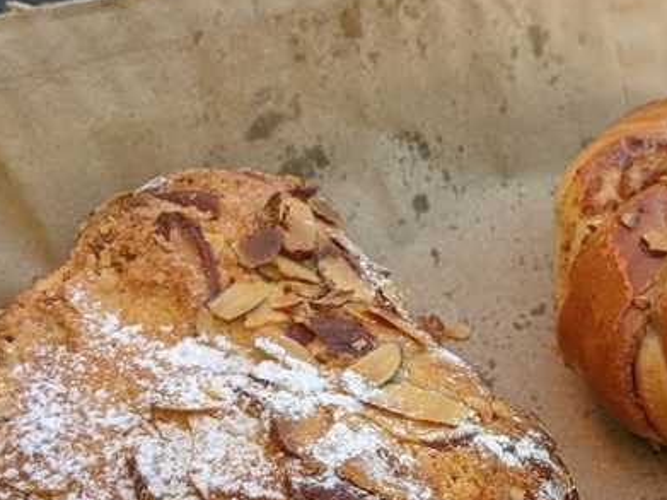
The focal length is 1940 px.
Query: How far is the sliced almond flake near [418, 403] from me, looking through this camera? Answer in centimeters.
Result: 35.2 centimeters
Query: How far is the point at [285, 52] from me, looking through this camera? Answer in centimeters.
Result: 43.1 centimeters
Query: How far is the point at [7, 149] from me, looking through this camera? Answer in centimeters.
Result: 41.1 centimeters
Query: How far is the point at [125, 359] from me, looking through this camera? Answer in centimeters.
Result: 35.8 centimeters
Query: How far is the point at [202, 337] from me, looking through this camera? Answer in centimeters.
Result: 36.0 centimeters
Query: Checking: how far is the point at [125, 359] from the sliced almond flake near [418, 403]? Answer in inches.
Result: 2.2 inches
